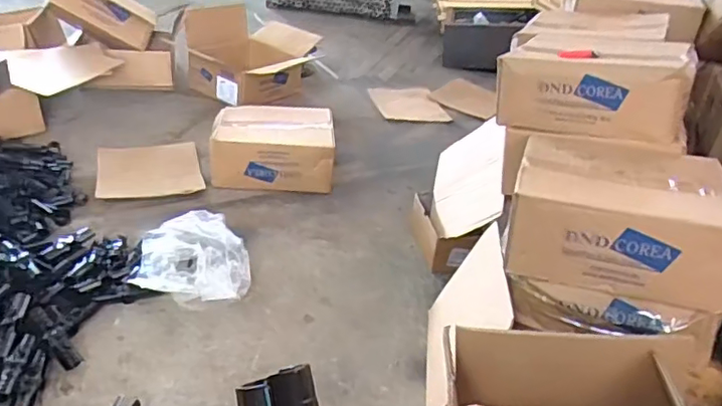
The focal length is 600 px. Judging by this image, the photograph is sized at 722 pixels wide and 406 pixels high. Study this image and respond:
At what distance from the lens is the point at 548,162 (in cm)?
105.4

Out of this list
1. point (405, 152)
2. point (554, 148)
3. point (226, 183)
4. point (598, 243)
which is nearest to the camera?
point (598, 243)

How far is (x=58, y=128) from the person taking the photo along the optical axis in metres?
1.810

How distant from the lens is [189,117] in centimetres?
206.7

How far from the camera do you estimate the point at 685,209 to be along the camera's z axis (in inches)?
34.89

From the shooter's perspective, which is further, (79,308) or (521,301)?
(79,308)

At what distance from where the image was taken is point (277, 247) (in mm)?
1451

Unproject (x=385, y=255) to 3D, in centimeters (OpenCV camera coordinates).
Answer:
(5.8, 12.5, 141.6)

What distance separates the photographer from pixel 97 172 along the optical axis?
161.0 cm

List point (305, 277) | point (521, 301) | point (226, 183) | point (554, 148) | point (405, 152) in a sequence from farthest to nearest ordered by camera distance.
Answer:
point (405, 152), point (226, 183), point (305, 277), point (554, 148), point (521, 301)

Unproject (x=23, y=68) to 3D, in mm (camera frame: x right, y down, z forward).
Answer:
(-1014, -403, 1801)

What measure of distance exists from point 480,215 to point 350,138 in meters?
0.892

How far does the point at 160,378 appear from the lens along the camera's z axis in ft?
3.422

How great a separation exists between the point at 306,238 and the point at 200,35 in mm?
1241

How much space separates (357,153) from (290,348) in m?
1.038

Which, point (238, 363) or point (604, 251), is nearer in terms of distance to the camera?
point (604, 251)

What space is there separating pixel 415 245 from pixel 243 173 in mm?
513

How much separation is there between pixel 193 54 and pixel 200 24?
0.474 ft

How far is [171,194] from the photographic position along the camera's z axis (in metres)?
1.581

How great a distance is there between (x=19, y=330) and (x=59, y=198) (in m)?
0.503

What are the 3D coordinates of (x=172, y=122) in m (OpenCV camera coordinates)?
(-0.634, -0.272, 2.017)

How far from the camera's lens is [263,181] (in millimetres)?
1633

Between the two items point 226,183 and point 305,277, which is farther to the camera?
point 226,183
